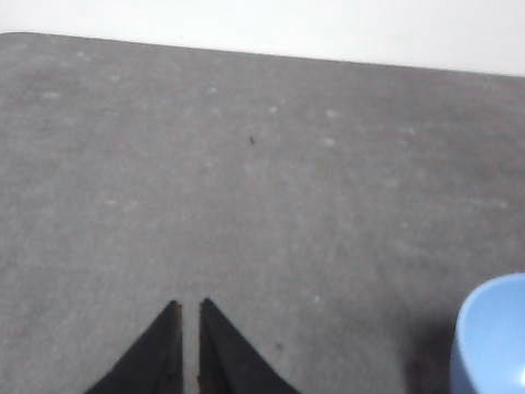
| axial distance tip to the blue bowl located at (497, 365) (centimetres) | 9.7 |
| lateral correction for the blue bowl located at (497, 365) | right |
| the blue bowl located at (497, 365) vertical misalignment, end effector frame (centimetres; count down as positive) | 9.4 |
